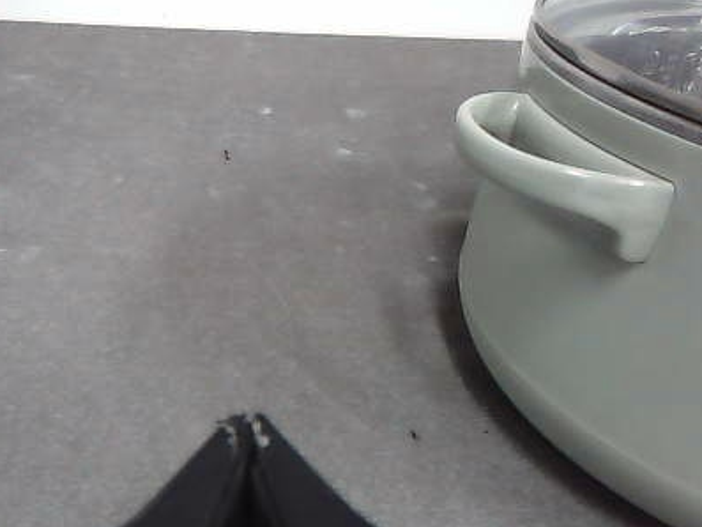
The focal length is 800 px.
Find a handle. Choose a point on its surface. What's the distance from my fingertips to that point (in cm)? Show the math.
Where the fingertips would meet: at (245, 440), depth ≈ 13.3 cm
Handle: at (619, 197), depth ≈ 21.6 cm
Ahead = object depth − fingertip depth = 21.6 − 13.3 = 8.3 cm
Right of the fingertips ≈ 10.0 cm
Down from the fingertips ≈ -4.9 cm
Distance = √(ahead² + right² + down²) = √(8.3² + 10.0² + (-4.9)²) = 13.9 cm
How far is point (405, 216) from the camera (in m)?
0.46
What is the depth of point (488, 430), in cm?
31.1
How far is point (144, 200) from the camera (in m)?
0.46
